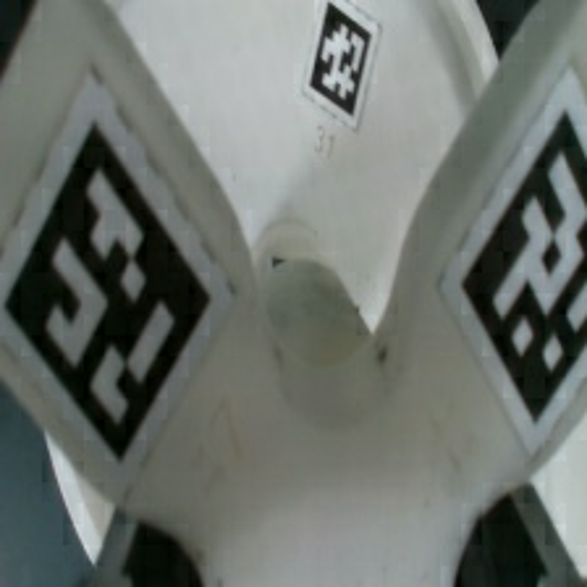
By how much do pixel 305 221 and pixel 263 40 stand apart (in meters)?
0.044

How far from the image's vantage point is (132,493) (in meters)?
0.062

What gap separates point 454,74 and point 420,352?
0.130m

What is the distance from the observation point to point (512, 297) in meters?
0.060

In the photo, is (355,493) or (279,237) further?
(279,237)

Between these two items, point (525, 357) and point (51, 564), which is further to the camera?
point (51, 564)

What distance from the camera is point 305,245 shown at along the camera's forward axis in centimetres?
17.3

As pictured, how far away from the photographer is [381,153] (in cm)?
17.6

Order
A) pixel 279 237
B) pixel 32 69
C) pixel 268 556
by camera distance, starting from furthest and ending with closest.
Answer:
pixel 279 237
pixel 268 556
pixel 32 69

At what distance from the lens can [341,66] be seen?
0.170m

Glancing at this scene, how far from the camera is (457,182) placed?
6.0 centimetres

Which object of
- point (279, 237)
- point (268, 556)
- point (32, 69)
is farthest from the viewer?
point (279, 237)

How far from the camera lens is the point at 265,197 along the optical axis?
17.3 cm

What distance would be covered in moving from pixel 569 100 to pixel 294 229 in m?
0.124

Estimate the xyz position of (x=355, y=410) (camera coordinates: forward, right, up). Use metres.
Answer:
(0.067, 0.009, -0.011)

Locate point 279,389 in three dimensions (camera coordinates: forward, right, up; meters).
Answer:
(0.063, -0.003, -0.009)

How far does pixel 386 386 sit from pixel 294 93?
0.118 meters

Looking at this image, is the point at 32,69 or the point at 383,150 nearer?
the point at 32,69

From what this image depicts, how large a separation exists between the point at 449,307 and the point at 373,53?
124 mm

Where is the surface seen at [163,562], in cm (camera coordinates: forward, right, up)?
(6.5, -2.1, -2.4)

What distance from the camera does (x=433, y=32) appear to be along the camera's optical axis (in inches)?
6.67

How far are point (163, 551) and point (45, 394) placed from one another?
22 mm

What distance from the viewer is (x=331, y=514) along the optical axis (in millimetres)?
68
